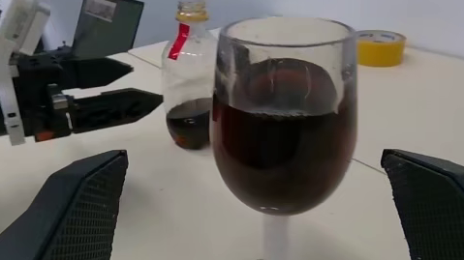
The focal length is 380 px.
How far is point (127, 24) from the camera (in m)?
0.894
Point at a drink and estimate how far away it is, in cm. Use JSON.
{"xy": [187, 118], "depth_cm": 37.8}
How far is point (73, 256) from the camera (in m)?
0.067
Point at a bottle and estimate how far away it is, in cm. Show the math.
Position in the image: (189, 55)
Endpoints: (182, 146), (193, 1)
Apparent span = sqrt((193 - 182)^2 + (146 - 1)^2) = 145 px
True span ≈ 14.8 cm
Distance = focal length * true span / apparent span = 380 * 14.8 / 145 = 38.8 cm
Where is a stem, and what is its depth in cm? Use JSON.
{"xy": [275, 224], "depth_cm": 22.5}
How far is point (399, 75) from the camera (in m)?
0.575
